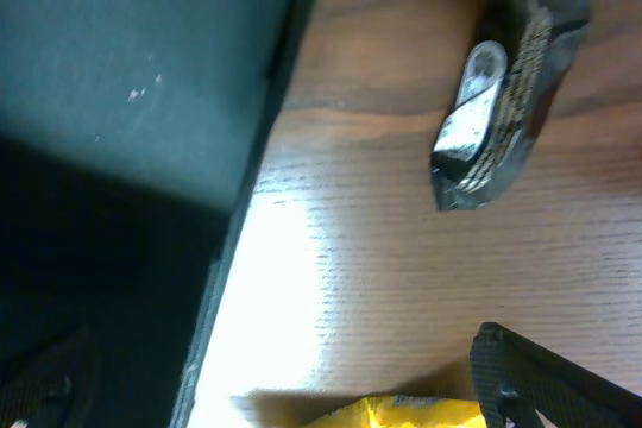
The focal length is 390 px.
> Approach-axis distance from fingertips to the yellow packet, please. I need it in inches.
2.7
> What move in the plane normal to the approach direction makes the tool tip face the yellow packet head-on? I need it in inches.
right 2.4 / down 4.3
